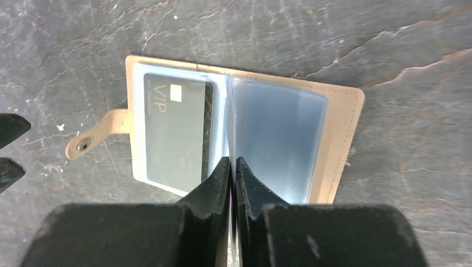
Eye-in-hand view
Q: After mirroring the image top-to-bottom, is the card holder at 333,122 on the right or left side?
A: Right.
Q: If the tan wallet at 346,97 must leave the photo by the nearest side, which way does it travel, left or right?
A: Right.
Q: Sliding the tan wallet at 346,97 straight sideways out of the frame, which way is the shorter trip, right or left?
A: Right.
